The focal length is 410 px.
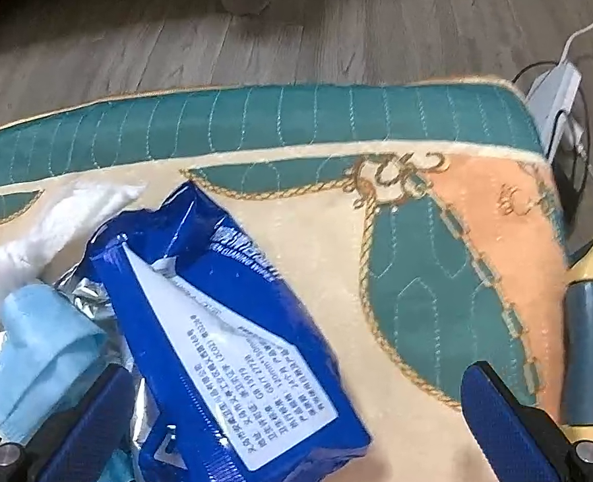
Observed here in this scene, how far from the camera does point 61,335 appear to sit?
0.502ft

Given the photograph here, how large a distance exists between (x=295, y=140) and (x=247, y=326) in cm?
10.7

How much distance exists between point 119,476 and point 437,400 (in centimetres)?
13.8

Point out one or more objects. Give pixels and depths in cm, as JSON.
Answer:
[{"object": "blue wipes packet", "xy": [231, 366], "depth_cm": 12.5}]

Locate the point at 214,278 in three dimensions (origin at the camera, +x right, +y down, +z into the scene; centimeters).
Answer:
(-3.6, 1.6, 17.5)

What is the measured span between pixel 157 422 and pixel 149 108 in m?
0.18

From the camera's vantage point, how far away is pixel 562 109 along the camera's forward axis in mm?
391

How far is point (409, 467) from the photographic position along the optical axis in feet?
0.52

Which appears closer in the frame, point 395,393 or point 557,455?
point 557,455

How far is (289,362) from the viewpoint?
12.9cm

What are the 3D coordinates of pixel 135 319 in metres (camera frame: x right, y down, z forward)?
(-0.060, 0.029, 0.141)

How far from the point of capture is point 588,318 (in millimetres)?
144

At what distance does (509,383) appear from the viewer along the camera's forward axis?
160 millimetres

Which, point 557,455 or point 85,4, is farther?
point 85,4

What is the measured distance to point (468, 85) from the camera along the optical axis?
0.22 metres

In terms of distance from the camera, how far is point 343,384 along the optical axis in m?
0.17

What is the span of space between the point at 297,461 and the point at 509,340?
0.12m

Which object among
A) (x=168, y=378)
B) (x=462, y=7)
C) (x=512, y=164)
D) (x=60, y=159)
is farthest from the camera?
(x=462, y=7)
